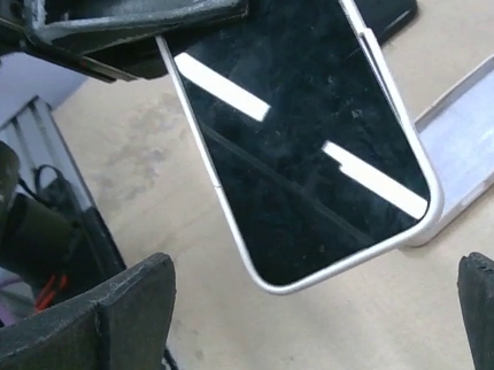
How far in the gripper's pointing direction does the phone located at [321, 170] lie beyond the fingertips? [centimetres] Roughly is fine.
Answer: 4cm
